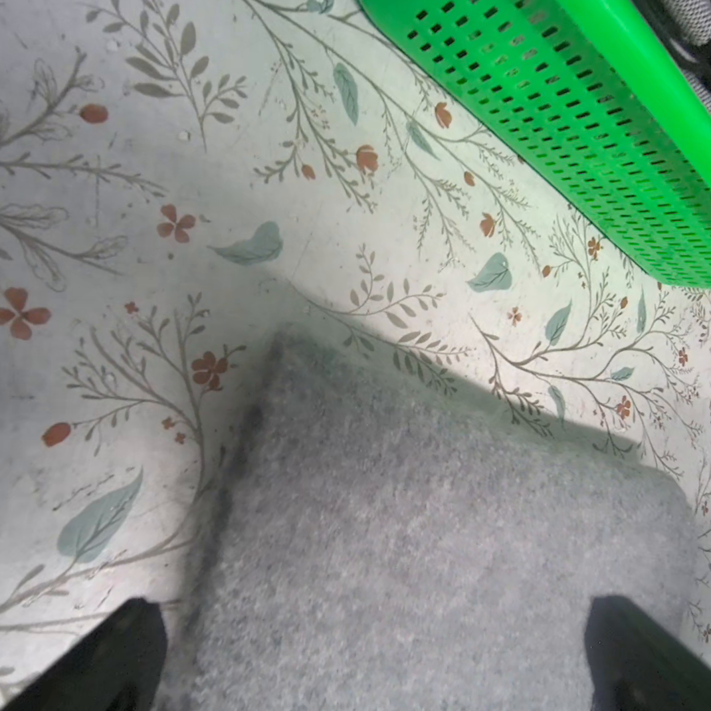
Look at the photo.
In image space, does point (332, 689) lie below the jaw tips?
yes

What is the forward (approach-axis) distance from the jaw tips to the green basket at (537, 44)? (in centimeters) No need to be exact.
13 cm

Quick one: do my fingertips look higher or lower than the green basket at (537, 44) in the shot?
lower

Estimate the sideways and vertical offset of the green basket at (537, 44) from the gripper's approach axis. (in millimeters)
60 mm right, 112 mm up

